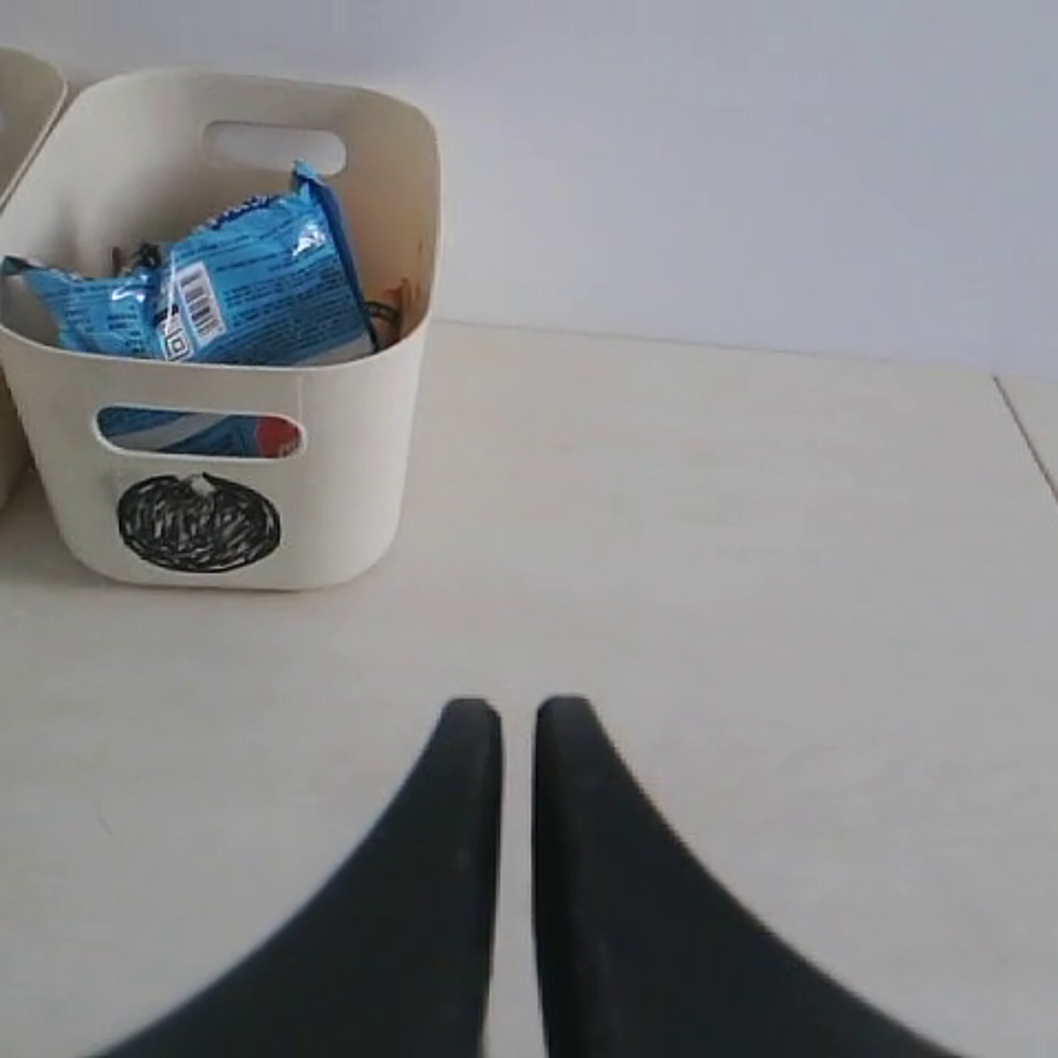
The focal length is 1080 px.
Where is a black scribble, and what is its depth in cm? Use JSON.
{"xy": [201, 523], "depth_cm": 46.3}
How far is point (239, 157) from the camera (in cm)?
61.2
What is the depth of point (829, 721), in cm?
48.5
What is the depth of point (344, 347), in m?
0.50
